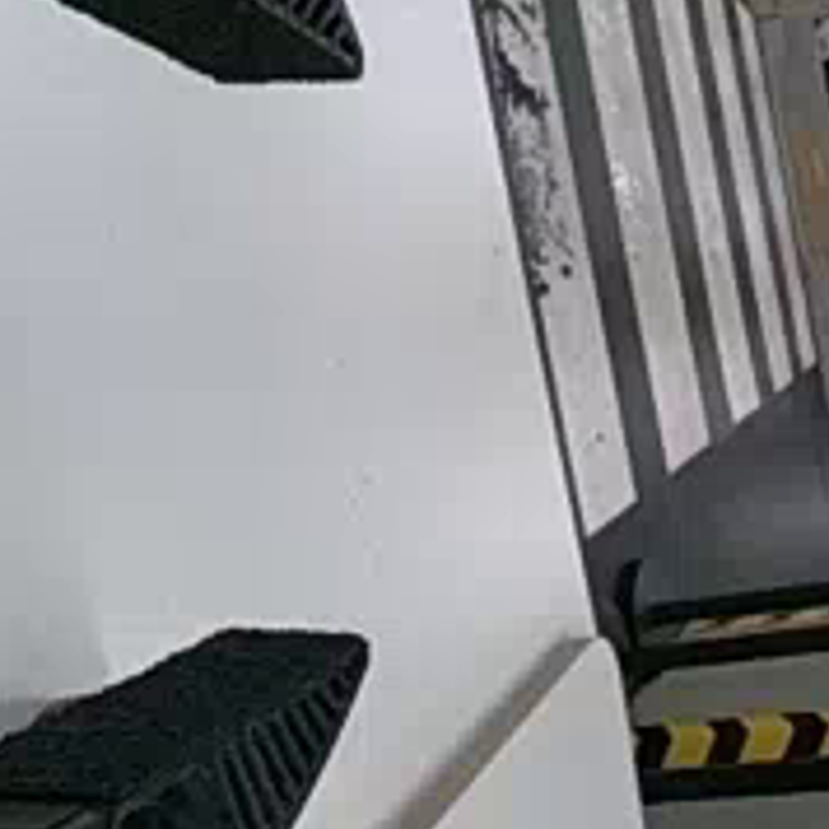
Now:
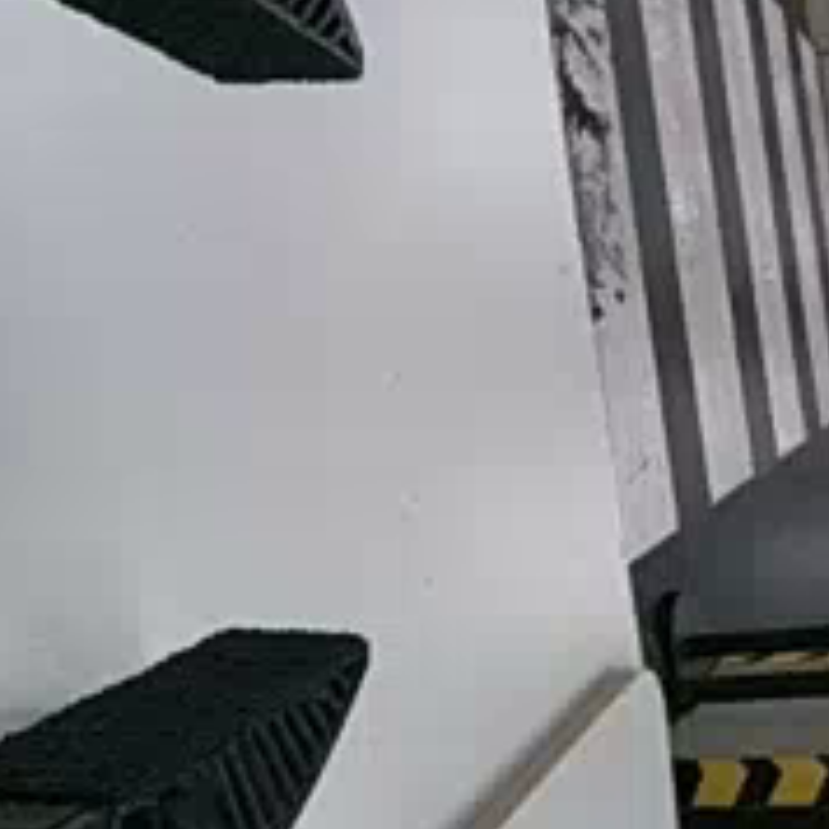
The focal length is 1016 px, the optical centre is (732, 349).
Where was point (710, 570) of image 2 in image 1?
[671, 538]
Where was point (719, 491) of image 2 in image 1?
[676, 460]
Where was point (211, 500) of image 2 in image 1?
[162, 499]
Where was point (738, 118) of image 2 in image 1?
[678, 88]
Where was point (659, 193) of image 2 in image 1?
[601, 171]
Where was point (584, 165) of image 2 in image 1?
[524, 143]
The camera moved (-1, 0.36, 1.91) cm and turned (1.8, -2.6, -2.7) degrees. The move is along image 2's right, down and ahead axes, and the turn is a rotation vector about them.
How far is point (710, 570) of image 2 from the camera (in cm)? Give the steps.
Same point in image 1: (671, 538)
Lens distortion: small
Without the rotation = (671, 538) rotated by (-1.8, 2.6, 2.7) degrees = (707, 569)
Parallax in x = 707 - 710 = -3 px, too small to triangulate
Depth by eye ~ 312.1 cm
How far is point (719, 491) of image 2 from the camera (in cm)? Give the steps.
Same point in image 1: (676, 460)
Lens distortion: small
Without the rotation = (676, 460) rotated by (-1.8, 2.6, 2.7) degrees = (716, 491)
Parallax in x = 716 - 719 = -3 px, too small to triangulate
Depth by eye ~ 332.5 cm
